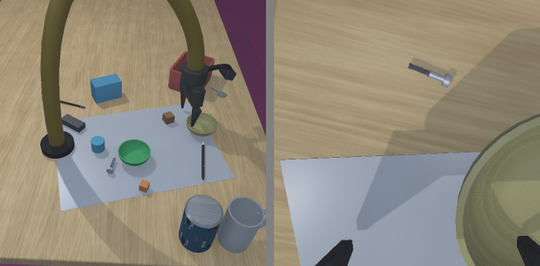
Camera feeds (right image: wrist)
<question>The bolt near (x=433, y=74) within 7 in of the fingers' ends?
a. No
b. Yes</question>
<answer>b. Yes</answer>
